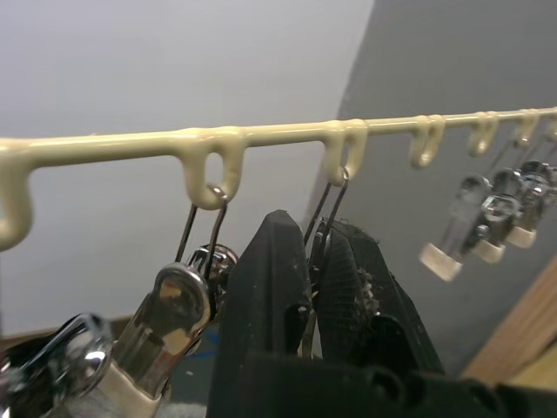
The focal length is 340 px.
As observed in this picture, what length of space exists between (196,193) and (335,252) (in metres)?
0.037

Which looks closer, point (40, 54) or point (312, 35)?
point (40, 54)

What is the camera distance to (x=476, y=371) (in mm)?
492

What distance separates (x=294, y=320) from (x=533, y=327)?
0.481 m

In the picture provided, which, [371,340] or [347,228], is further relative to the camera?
[347,228]

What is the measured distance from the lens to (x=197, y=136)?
0.272 feet

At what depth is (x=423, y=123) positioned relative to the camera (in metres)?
0.118

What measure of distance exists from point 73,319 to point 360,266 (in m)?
0.097

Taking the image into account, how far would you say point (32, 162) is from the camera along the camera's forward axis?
0.224 feet

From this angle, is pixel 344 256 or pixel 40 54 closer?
pixel 344 256

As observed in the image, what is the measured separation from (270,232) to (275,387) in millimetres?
40

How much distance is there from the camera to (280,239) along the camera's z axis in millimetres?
80

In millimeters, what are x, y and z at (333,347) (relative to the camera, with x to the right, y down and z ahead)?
(12, 29, 72)

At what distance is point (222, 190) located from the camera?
3.45 inches

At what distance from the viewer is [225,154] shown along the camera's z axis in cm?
8.7

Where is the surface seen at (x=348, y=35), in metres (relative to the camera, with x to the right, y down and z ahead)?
(0.184, -0.461, 0.891)

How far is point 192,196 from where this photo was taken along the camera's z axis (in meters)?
0.085

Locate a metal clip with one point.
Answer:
(319, 228)
